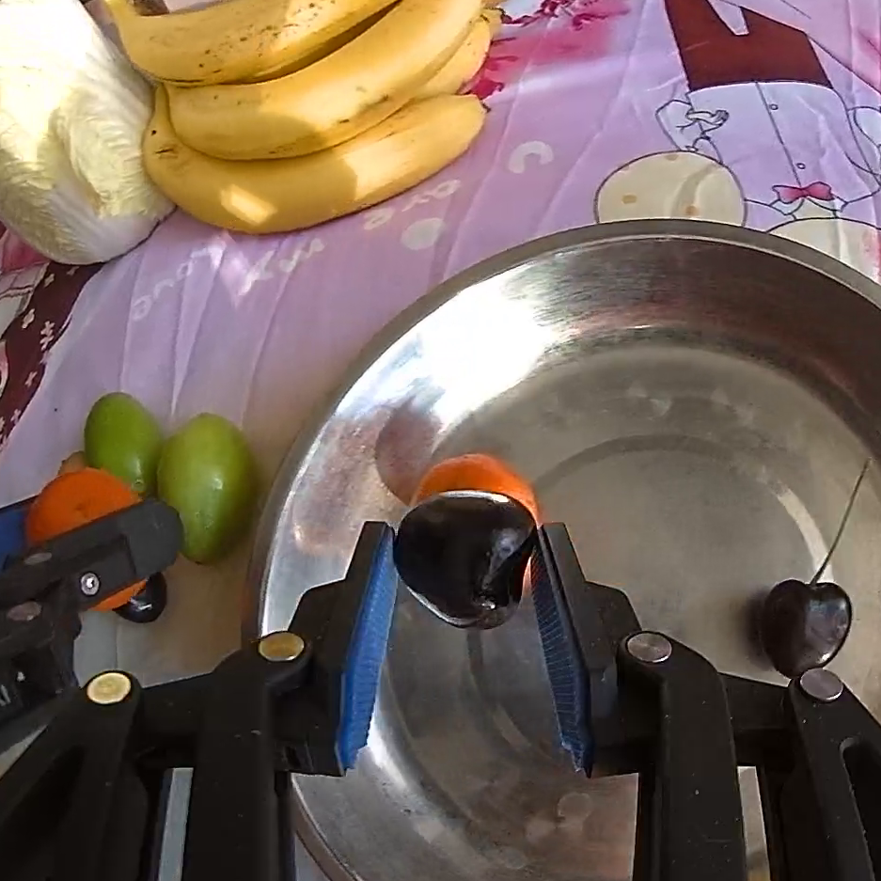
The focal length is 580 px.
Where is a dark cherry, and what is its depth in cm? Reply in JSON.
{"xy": [464, 548], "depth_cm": 10.8}
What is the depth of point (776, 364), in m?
0.169
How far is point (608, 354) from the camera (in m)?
0.188
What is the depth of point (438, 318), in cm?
17.9
